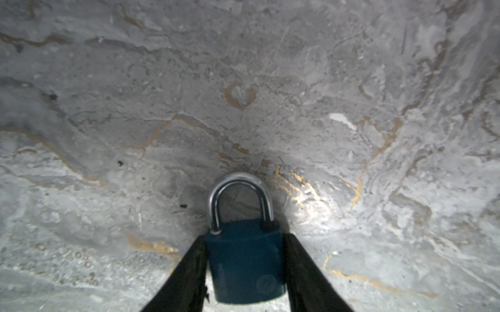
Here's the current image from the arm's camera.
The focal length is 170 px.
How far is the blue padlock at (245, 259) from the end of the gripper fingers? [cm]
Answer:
1.3 cm.
